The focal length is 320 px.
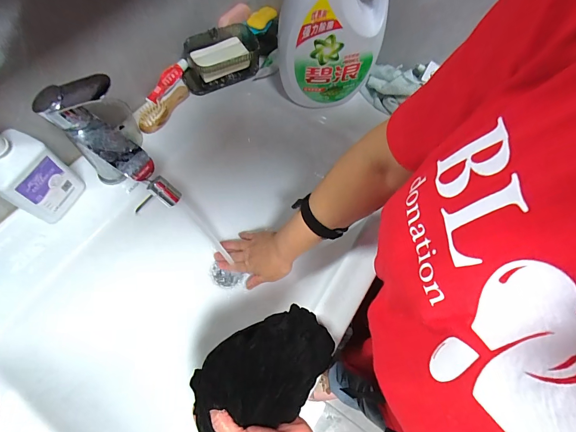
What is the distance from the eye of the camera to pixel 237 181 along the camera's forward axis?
0.64m

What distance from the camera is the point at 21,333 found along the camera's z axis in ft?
1.45

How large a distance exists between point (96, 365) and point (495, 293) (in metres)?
0.53

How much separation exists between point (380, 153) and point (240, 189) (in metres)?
0.35

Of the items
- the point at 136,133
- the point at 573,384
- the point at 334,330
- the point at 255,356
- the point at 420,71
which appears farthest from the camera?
the point at 420,71

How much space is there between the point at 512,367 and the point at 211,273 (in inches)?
20.40

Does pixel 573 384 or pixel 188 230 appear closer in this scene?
pixel 573 384

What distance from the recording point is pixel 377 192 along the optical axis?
0.38 metres

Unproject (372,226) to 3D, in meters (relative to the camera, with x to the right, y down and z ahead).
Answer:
(0.137, 0.017, 0.522)

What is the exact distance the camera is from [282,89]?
633mm

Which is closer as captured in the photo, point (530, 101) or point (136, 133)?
point (530, 101)

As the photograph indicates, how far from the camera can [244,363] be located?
355 millimetres

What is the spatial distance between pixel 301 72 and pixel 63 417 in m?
0.60

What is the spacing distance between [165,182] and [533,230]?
40.3cm

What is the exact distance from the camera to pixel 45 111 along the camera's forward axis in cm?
37.1

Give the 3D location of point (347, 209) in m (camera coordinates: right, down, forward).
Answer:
(0.076, -0.009, 0.413)

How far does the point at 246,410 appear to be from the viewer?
0.34 m

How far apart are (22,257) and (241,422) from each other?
1.314 ft

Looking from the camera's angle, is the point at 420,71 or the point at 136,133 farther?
the point at 420,71

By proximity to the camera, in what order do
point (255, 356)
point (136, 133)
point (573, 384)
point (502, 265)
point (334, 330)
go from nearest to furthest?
point (573, 384), point (502, 265), point (255, 356), point (334, 330), point (136, 133)

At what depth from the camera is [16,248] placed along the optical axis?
46.0 centimetres

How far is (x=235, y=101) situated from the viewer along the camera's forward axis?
62.5cm

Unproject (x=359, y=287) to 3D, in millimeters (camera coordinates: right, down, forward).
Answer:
(104, 104, 470)
